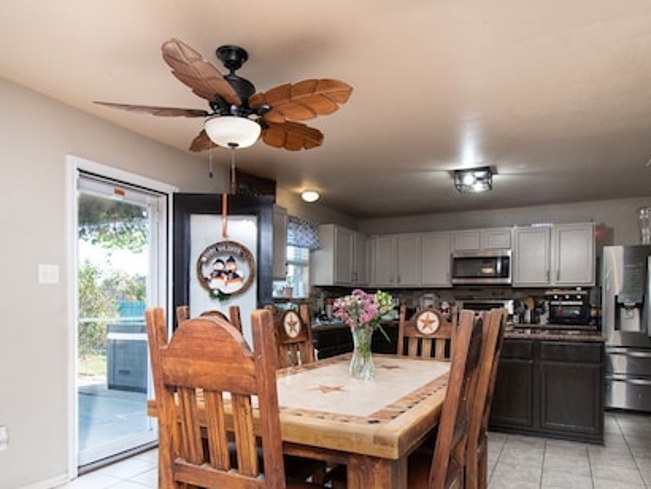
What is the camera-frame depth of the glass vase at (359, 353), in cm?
224.8
